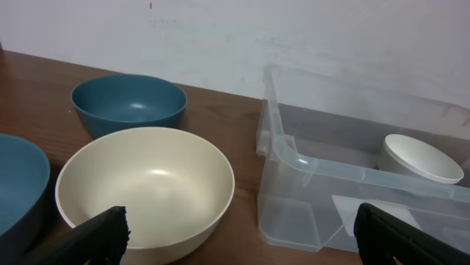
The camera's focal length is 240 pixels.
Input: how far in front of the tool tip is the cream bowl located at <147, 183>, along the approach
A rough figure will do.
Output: ~0.18 m
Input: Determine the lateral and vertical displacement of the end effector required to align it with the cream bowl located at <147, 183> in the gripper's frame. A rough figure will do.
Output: 0.11 m to the left / 0.12 m down
